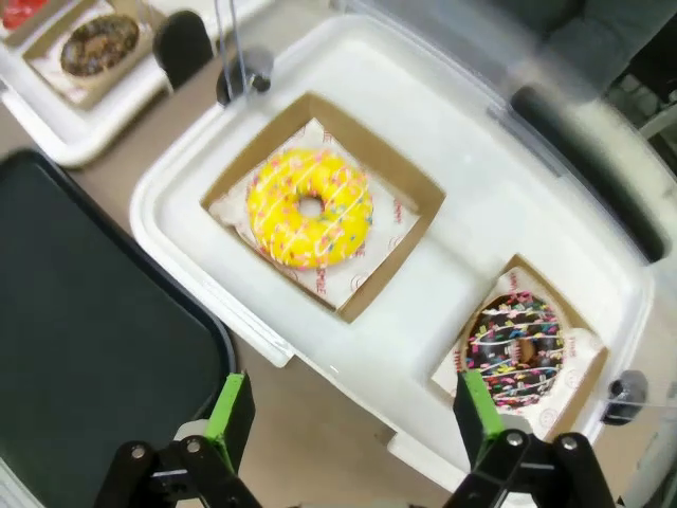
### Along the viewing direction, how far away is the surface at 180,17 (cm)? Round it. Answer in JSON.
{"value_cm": 25}

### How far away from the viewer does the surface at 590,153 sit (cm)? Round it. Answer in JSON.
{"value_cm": 12}

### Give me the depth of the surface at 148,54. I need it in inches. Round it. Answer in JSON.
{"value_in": 12}

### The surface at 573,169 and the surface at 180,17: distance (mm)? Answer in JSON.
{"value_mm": 305}

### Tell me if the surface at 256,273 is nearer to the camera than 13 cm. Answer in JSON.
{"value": false}

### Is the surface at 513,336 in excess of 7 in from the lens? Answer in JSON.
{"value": true}

